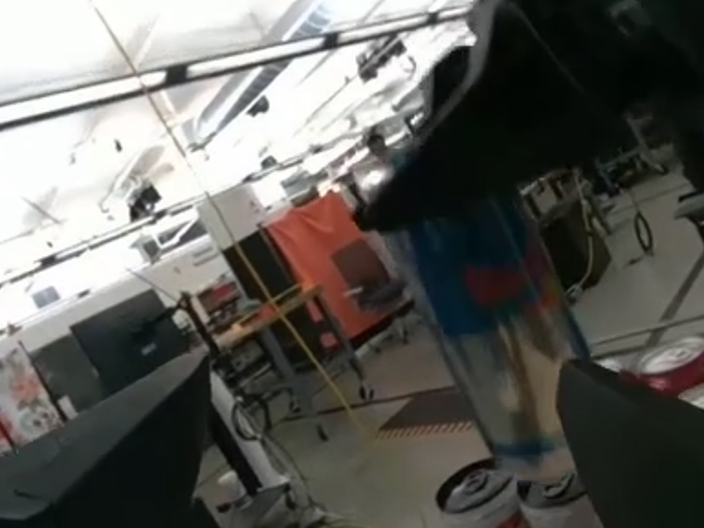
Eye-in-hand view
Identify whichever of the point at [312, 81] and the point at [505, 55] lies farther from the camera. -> the point at [312, 81]
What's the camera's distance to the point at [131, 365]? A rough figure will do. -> approx. 306 centimeters
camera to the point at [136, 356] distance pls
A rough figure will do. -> approx. 311 centimeters
